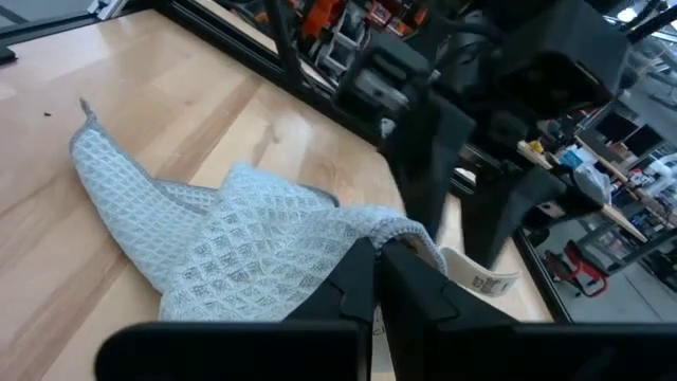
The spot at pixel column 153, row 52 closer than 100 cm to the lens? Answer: yes
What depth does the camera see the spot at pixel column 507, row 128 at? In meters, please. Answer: Depth: 0.205 m.
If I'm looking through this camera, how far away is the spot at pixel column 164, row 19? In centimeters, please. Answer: That's 48.1 cm.
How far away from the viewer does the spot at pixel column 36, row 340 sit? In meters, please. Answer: About 0.168 m from the camera.
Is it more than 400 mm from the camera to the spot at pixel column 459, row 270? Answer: no
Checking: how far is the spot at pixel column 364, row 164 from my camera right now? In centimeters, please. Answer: Estimated at 51.7 cm.
